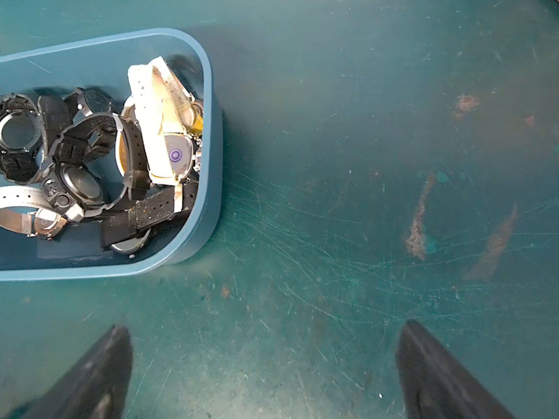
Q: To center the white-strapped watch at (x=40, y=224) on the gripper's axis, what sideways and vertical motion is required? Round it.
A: left: 0.17 m; down: 0.07 m
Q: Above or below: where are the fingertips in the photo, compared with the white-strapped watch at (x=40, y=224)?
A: below
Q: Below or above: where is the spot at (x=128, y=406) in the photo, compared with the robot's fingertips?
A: below
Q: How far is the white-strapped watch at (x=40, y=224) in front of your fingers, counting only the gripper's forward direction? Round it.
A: about 0.15 m
